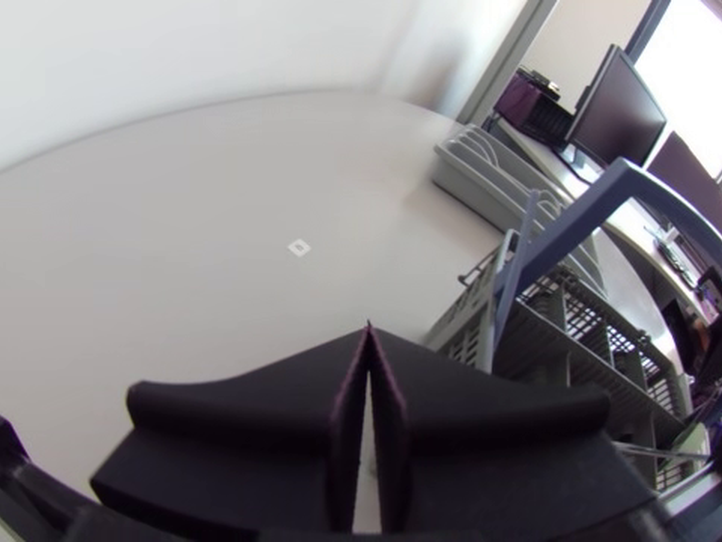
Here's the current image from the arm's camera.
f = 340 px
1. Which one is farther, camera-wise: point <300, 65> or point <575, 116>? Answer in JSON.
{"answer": "point <575, 116>"}
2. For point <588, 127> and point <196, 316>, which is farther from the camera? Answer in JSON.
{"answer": "point <588, 127>"}
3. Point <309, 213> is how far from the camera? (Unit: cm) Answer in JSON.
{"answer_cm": 33.4}
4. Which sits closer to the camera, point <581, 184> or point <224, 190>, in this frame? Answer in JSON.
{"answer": "point <224, 190>"}
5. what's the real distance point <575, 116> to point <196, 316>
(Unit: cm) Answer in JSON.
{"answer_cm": 130.8}
